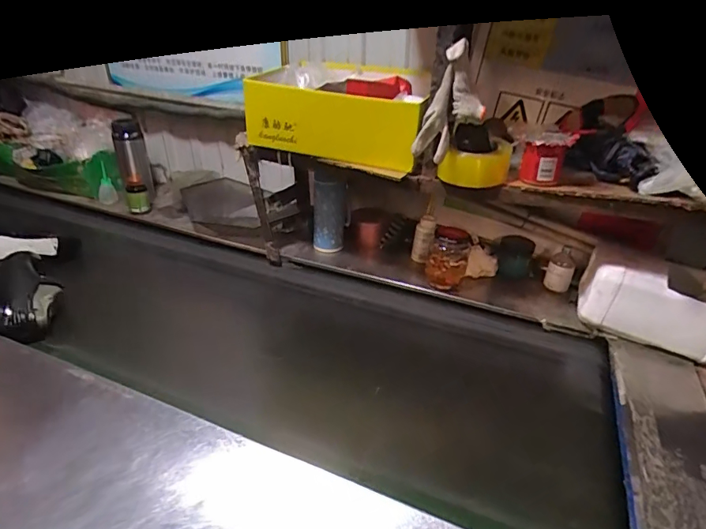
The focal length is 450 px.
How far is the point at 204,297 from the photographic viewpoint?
1.056 metres

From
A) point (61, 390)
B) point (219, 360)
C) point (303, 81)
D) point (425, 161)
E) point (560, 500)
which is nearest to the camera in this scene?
point (560, 500)

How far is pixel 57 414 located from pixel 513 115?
3.173ft

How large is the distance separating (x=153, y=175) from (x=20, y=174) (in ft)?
1.141

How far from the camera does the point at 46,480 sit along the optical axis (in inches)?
21.15

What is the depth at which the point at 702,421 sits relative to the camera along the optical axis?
689 millimetres

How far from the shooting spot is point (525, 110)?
3.078ft

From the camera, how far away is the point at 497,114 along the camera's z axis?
0.990 m

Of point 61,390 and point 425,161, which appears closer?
point 61,390

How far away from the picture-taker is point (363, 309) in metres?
0.921

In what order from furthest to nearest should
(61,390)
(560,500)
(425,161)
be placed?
(425,161), (61,390), (560,500)

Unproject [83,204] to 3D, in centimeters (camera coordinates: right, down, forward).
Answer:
(-73.2, -16.4, 123.2)

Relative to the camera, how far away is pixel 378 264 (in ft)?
3.568

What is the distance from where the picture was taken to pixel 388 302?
3.061 feet

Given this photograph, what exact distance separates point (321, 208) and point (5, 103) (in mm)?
1069

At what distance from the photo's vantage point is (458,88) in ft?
2.241

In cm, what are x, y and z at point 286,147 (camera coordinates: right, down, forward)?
(-13.5, -23.7, 91.6)

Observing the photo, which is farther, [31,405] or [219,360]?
[219,360]

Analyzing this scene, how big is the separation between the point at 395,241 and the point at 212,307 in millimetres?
471

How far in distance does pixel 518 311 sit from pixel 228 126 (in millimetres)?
881

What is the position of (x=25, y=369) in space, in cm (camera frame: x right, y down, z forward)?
(-49.5, 15.8, 68.6)

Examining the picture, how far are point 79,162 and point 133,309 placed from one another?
0.435 m
